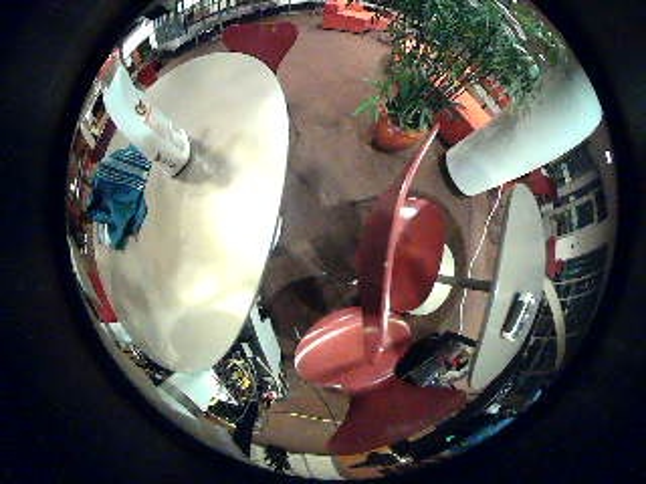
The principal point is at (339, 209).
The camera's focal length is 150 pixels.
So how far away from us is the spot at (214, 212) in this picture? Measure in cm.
Approximately 18.1 centimetres.
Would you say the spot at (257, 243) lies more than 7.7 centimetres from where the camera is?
Yes.
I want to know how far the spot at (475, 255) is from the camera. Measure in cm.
Approximately 118.4 centimetres.
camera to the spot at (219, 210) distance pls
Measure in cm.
Approximately 18.3 centimetres.
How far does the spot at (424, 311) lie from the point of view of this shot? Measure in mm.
Approximately 937 millimetres.
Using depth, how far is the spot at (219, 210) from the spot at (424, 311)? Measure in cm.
Approximately 140.6 centimetres.
